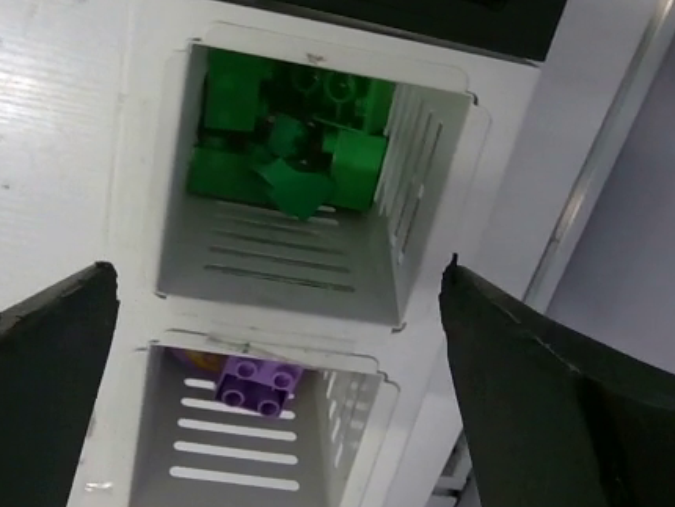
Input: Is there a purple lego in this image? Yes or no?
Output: yes
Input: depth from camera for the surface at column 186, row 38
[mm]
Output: Approximately 146 millimeters.
